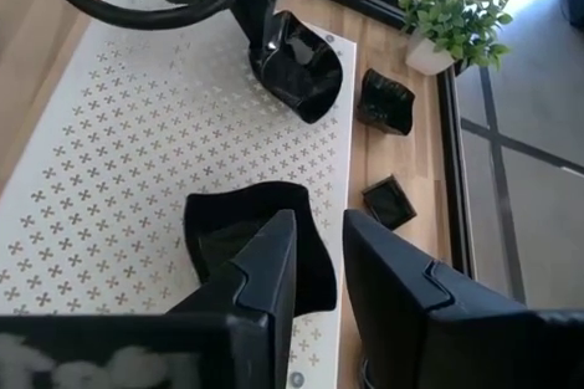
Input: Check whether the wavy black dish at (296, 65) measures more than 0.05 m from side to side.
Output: yes
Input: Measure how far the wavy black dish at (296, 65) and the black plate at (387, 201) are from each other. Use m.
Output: around 0.260 m
